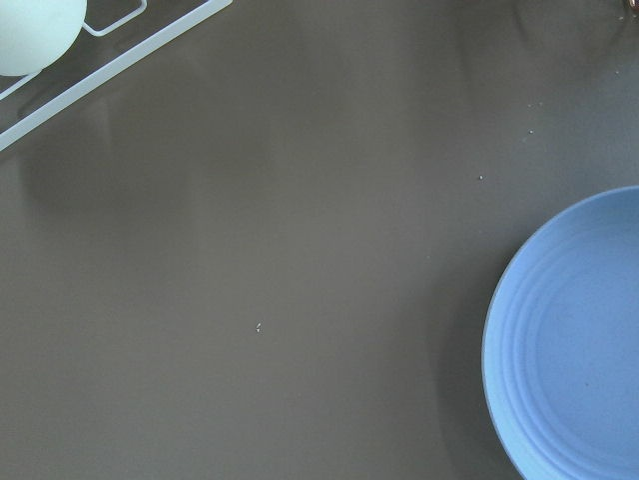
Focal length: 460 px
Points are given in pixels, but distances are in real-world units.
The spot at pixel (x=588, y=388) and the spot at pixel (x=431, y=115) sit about twenty-one centimetres from each other.
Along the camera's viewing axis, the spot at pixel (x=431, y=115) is thirty-three centimetres out.
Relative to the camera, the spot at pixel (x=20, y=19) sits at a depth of twenty-three centimetres.
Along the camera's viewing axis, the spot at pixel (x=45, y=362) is thirty-two centimetres out.
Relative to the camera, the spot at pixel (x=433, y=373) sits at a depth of thirty-two centimetres.
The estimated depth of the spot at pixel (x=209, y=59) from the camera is thirty-four centimetres.
